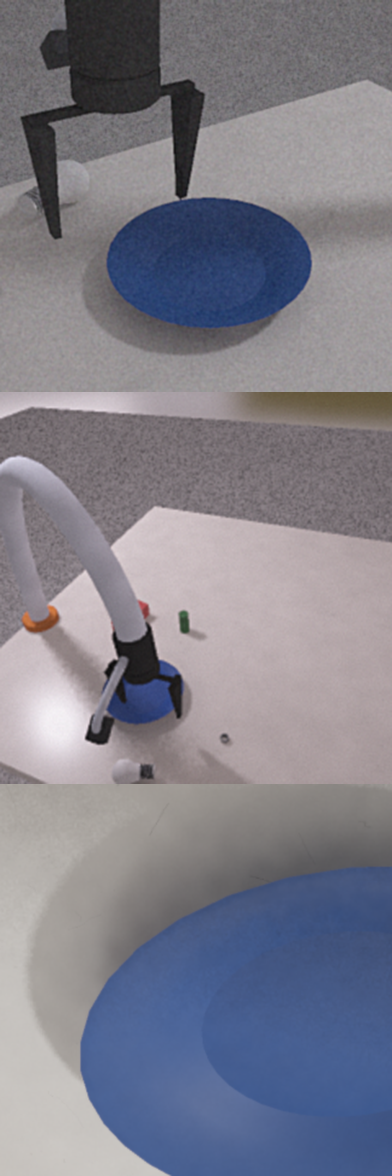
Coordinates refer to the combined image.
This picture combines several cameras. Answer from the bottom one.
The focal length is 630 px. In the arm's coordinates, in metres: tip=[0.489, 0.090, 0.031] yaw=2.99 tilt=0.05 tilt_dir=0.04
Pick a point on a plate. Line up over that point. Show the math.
Plate: pixel (329, 1019)
Going straight down, the gripper lands at: (184, 944)
Gap right in the picture: about 0.044 m
Gap up in the picture: about -0.047 m
Picture right, in the arm's axes = (cos(yaw), sin(yaw)) = (cos(2.99), sin(2.99)) = (-0.989, 0.151)
Picture up, in the arm's axes = (-sin(yaw), cos(yaw)) = (-0.151, -0.989)
Move = gap right * picture right + gap up * picture up = 0.044 * (-0.989, 0.151) + (-0.047) * (-0.151, -0.989) = (-0.036, 0.053) m
Target = tip + move = (0.489, 0.090) + (-0.036, 0.053) = (0.453, 0.143) m
Distance to move = sqrt((-0.036)^2 + 0.053^2) = 0.064 m
Lined up before the move (within 0.02 m)? 0.064 >= 0.02, so no
